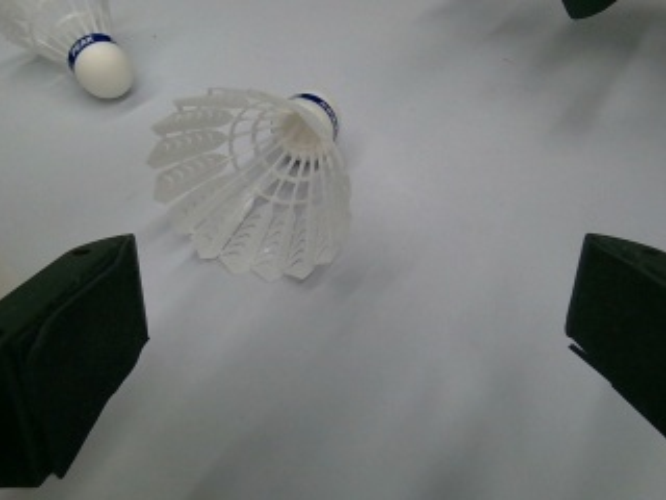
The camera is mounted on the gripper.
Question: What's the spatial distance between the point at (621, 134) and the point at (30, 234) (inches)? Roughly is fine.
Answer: about 10 inches

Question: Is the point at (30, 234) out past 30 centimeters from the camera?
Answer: no

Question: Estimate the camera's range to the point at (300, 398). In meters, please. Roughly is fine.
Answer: about 0.13 meters

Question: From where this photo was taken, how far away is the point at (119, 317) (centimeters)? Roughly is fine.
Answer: about 8 centimeters

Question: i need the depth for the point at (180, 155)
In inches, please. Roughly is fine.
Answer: about 6 inches

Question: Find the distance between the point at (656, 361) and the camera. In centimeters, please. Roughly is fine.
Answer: about 7 centimeters

